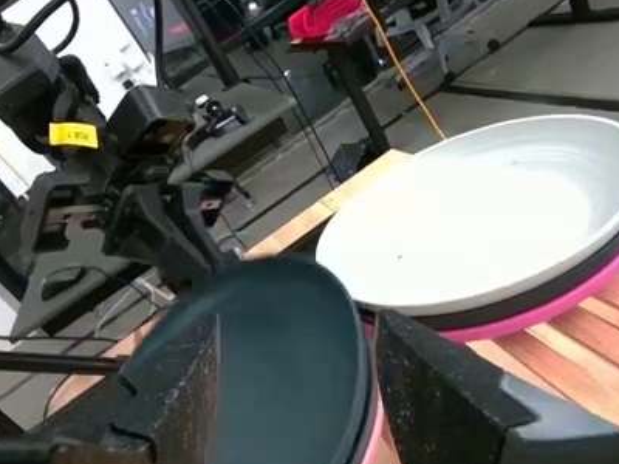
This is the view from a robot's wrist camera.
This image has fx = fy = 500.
**Question:** From this vantage point, how far off is the spot at pixel (x=406, y=44)? Say it as you would aloud.
**Answer:** three hundred fifty-four centimetres

**Question:** Could you estimate how far the pink plate at (x=601, y=282) is from the camera? Say it as you would aloud.
**Answer:** twenty-six centimetres

**Question:** What is the distance between the camera and the spot at pixel (x=533, y=396)? Say it as you would aloud.
**Answer:** seven centimetres

**Question:** Estimate how far the spot at pixel (x=96, y=242) lies from the spot at pixel (x=406, y=44) in the physical scene. Say it as you would aloud.
**Answer:** two hundred ninety-two centimetres

**Question:** Which is further off, the spot at pixel (x=523, y=59) or the spot at pixel (x=335, y=356)?
**Answer:** the spot at pixel (x=523, y=59)

